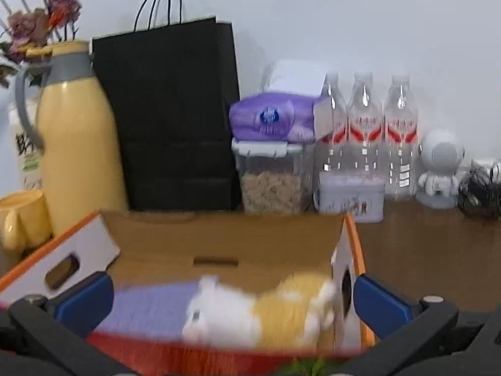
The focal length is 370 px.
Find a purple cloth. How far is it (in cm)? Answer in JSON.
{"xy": [155, 310], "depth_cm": 37.0}
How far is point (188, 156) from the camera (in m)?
0.619
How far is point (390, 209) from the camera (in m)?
0.592
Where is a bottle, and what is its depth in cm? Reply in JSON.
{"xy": [400, 104], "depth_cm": 58.4}
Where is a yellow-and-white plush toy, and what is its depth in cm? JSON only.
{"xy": [287, 317], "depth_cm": 27.1}
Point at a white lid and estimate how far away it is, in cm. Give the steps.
Pixel: (248, 149)
Edges: (231, 147), (301, 151)
Size in pixels = sqrt((301 - 231)**2 + (151 - 147)**2) = 70 px
Actual size ~ 11.1 cm
Distance from the camera = focal length * actual size / size in pixels = 370 * 11.1 / 70 = 58.7 cm
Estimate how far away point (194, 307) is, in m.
0.316
